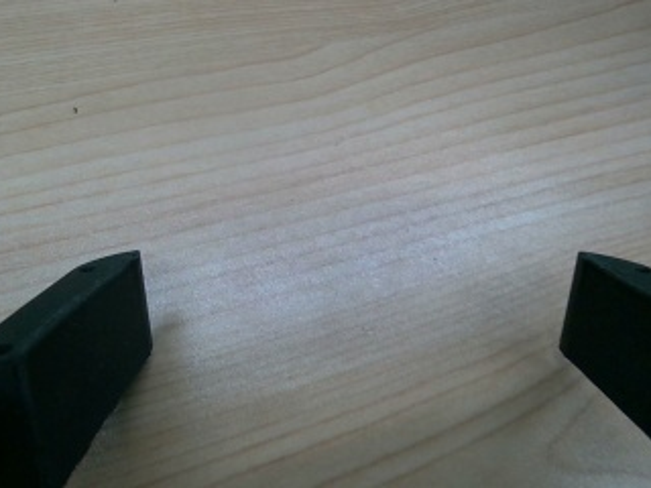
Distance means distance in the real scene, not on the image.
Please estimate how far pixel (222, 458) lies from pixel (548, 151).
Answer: Straight line: 15.8 cm.
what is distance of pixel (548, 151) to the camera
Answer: The camera is 17.4 cm from pixel (548, 151).
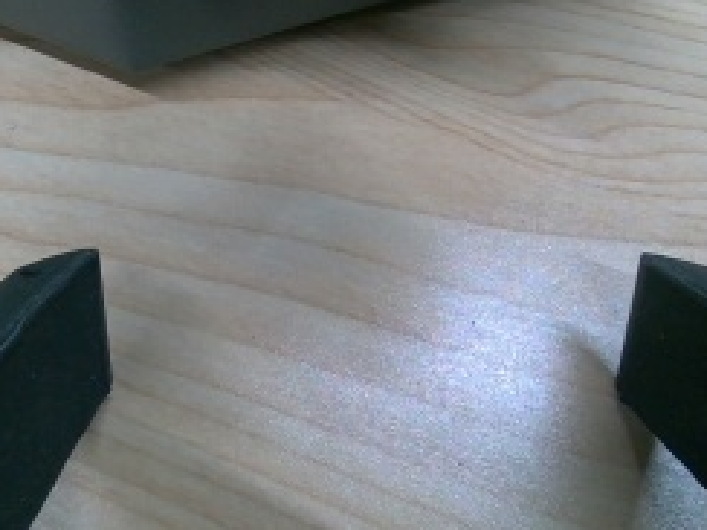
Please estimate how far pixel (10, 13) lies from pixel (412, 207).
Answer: Straight line: 6.1 cm.
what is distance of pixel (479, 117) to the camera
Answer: The camera is 9.4 cm from pixel (479, 117).
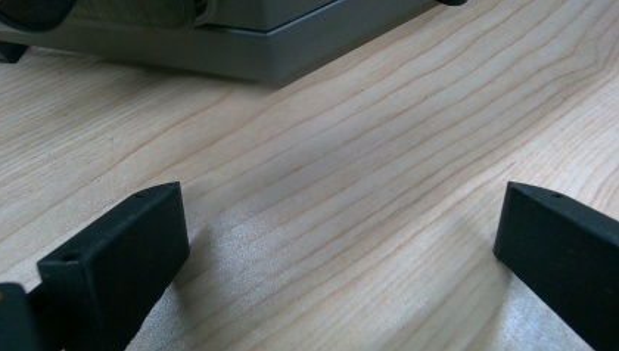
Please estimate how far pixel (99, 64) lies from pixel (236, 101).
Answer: Straight line: 7.1 cm.
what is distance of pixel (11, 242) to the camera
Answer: The camera is 10.8 cm from pixel (11, 242).
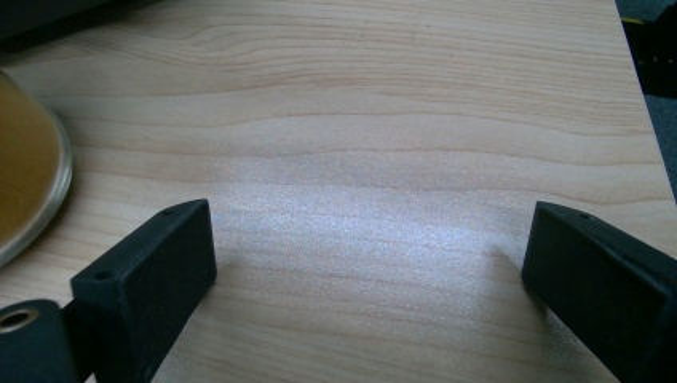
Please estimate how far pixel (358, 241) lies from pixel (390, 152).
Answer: Straight line: 2.6 cm.
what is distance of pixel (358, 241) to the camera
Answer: The camera is 7.9 cm from pixel (358, 241).
